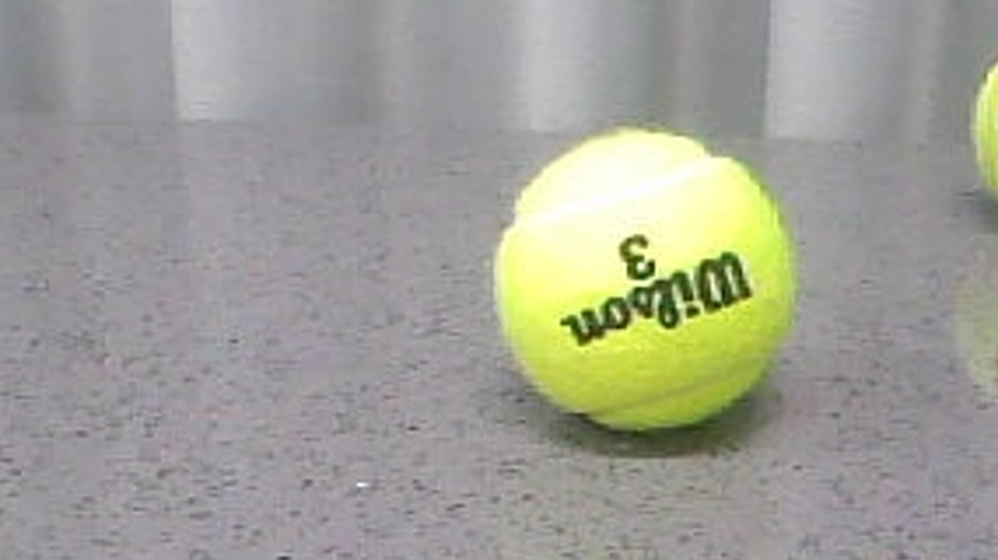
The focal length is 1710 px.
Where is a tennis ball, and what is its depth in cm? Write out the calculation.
Pixel: (642, 253)
Edge pixels: (495, 280), (793, 280)
Apparent span = 793 − 495 = 298 px
Real span ≈ 6.6 cm
Distance = focal length × real span / apparent span = 1710 × 6.6 / 298 = 37.9 cm
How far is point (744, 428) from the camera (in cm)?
40.0
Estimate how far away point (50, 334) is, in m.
0.45
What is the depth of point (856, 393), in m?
0.42
